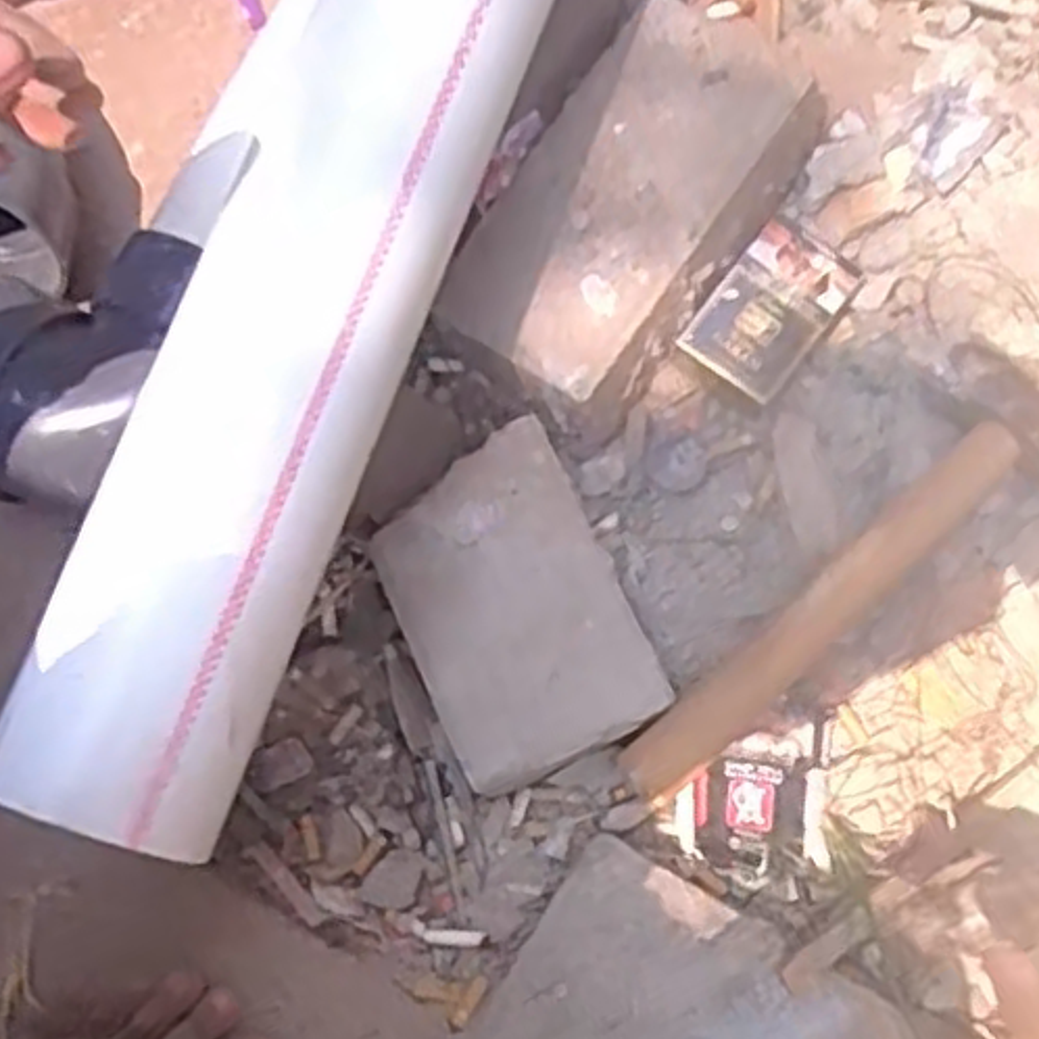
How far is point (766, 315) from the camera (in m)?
0.619
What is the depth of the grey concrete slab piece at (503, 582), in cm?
59.5
